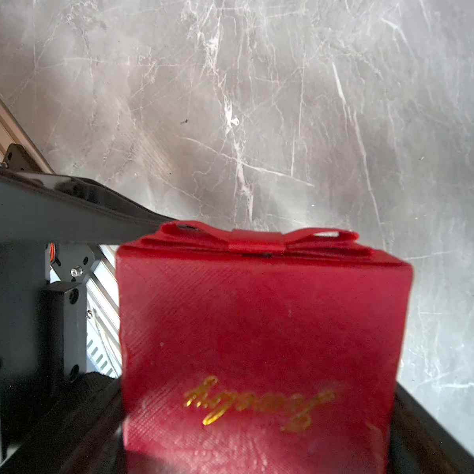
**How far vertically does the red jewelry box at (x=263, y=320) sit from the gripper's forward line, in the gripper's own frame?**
3.4 centimeters up

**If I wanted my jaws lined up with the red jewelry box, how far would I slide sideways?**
0.2 centimeters right

